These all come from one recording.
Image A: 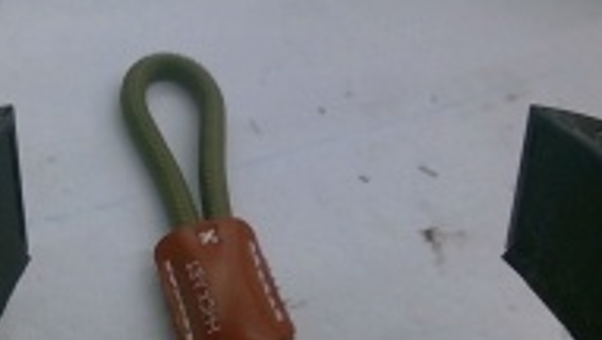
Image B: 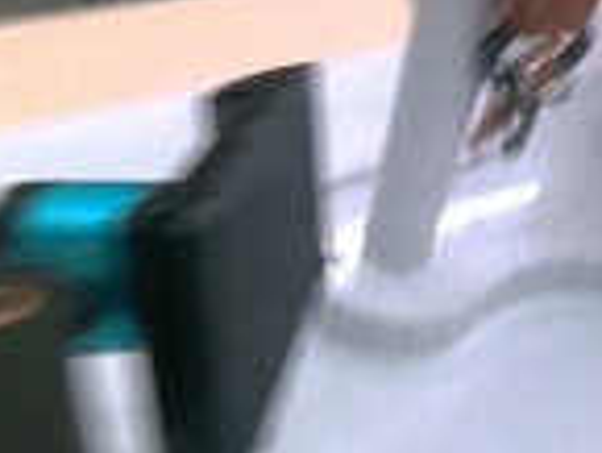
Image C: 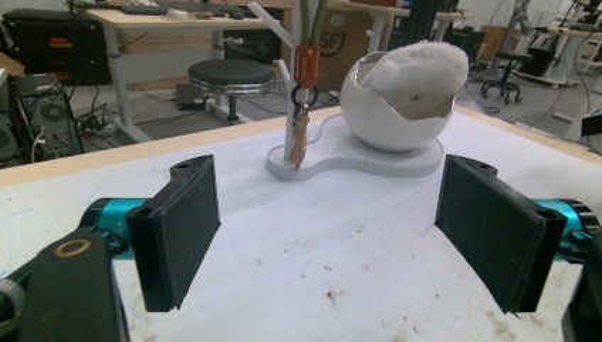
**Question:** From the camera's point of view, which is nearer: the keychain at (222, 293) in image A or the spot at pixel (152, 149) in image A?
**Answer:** keychain at (222, 293) in image A

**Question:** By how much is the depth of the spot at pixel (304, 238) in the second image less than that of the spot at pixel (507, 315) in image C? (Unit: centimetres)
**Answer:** 11.5

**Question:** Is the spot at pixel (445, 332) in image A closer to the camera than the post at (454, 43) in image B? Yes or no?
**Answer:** Yes.

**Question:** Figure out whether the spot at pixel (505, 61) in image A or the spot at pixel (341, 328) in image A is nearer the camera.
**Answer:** spot at pixel (341, 328) in image A

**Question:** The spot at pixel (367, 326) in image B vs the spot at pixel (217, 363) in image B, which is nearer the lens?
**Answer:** spot at pixel (217, 363) in image B

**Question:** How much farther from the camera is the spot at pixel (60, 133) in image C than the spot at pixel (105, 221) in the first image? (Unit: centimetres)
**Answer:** 112.8

